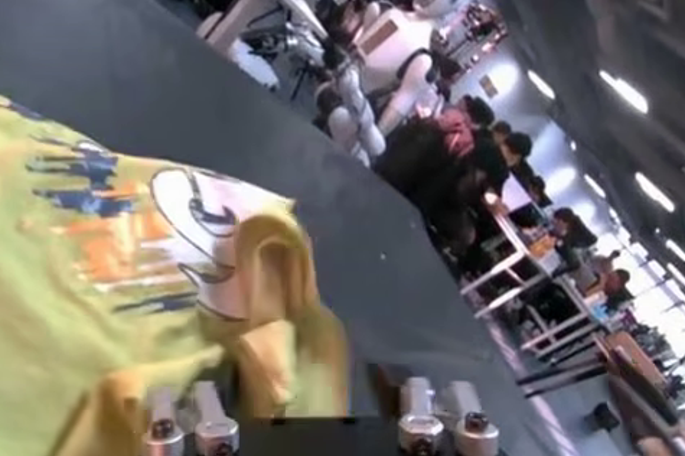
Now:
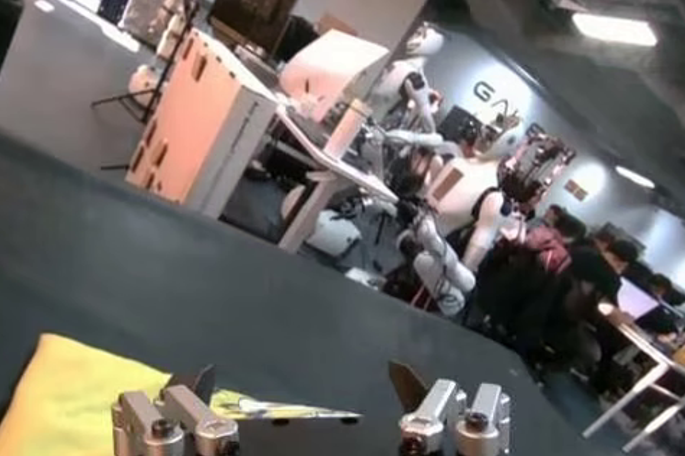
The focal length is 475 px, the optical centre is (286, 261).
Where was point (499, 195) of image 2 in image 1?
[428, 58]
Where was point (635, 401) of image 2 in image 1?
[488, 282]
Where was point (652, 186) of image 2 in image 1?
[552, 97]
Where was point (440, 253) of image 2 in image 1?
[358, 110]
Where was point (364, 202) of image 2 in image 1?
[288, 41]
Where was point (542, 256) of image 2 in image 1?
[449, 138]
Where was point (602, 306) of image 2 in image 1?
[488, 195]
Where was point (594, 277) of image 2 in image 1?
[487, 167]
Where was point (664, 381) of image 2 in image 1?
[516, 267]
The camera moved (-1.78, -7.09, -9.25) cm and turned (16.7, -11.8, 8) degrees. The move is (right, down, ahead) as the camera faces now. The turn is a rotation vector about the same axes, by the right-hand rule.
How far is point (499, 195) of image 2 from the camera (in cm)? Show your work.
Match in image 1: (428, 58)
Lens distortion: small
With the camera's turn undone = (428, 58) rotated by (-16.7, 11.8, -8) degrees = (505, 174)
Shift in y = 174 - 195 = -21 px
Pixels from centre = 174 - 261 = -87 px
Depth = (focal length * move down - pixels from centre * move ahead) / shift = (475 * (-7.09) - (-87) * (-9.25)) / (-21) = (-3367.75 - 804.75) / (-21) = -4172.5 / (-21) = 198.7 cm
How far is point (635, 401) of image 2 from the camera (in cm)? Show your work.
Match in image 1: (488, 282)
Lens distortion: small
With the camera's turn undone = (488, 282) rotated by (-16.7, 11.8, -8) degrees = (644, 396)
Shift in x = 644 - 635 = 9 px, too small to triangulate
Depth: about 336.6 cm
